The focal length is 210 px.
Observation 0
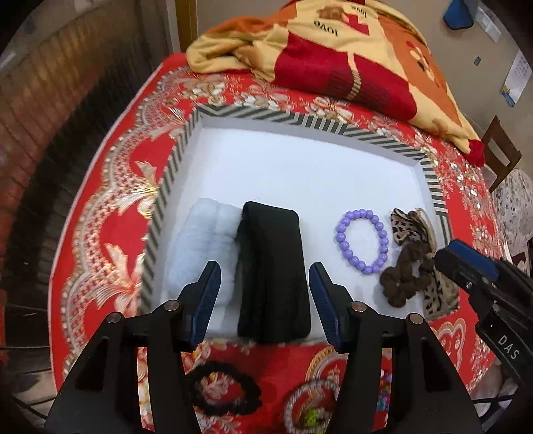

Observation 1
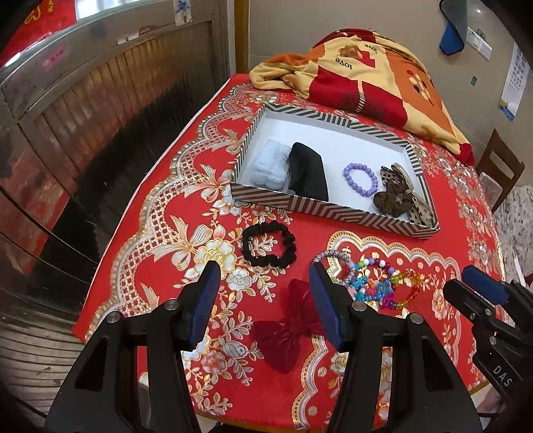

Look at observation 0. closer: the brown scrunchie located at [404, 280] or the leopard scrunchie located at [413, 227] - The brown scrunchie.
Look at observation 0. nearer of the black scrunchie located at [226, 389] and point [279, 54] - The black scrunchie located at [226, 389].
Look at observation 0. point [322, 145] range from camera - 23.9cm.
